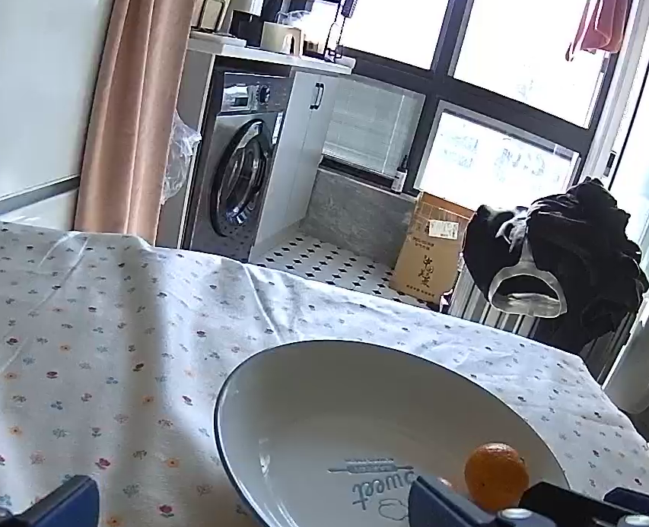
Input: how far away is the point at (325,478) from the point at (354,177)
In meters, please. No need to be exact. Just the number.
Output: 2.7
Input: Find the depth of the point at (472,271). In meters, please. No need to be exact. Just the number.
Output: 1.3
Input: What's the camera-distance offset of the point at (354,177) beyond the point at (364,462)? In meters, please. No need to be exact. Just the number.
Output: 2.6
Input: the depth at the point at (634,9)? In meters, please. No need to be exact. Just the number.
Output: 1.9
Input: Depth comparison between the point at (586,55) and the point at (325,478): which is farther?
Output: point at (586,55)
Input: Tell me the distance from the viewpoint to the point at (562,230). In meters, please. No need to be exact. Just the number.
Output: 1.2
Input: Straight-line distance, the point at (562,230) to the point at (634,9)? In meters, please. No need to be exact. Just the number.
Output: 1.4
